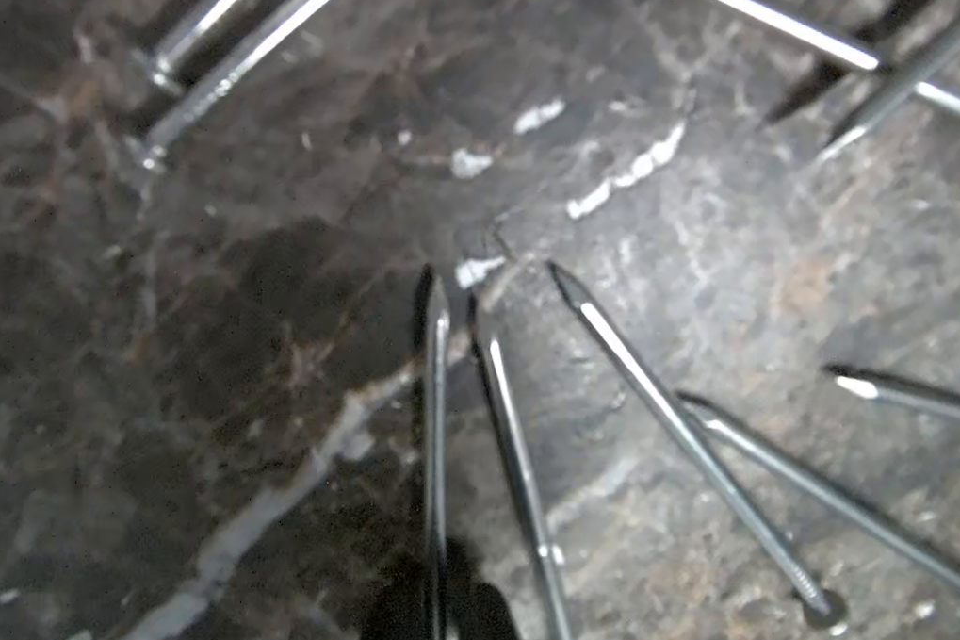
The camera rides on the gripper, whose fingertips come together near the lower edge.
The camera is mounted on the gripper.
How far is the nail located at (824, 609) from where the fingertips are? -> approximately 2.5 in
